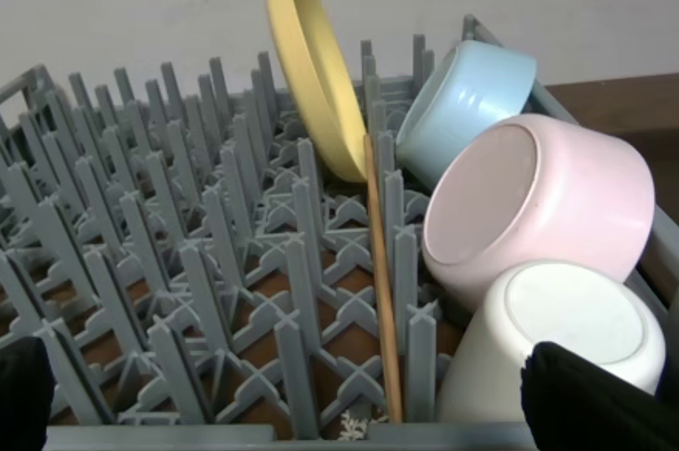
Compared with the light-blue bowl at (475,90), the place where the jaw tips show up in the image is lower.
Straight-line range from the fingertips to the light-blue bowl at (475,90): 270 mm.
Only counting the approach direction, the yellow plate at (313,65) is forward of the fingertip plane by 233 mm.
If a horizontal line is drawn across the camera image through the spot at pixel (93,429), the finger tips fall above it.
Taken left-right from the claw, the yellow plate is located 15 mm right.
